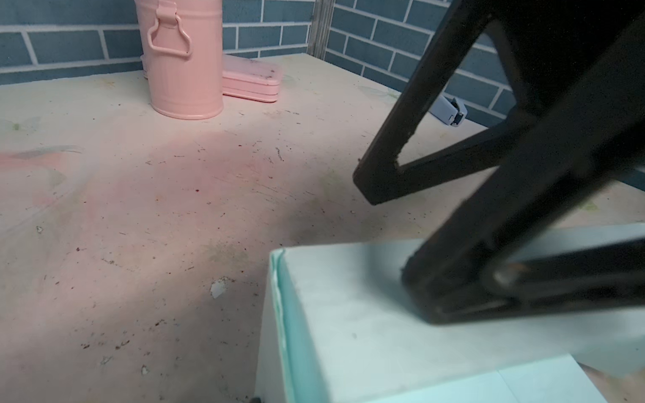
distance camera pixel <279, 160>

32.3 cm

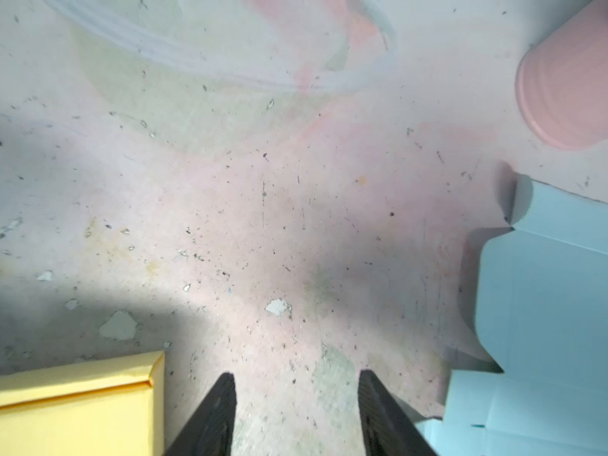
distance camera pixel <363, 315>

18.4 cm

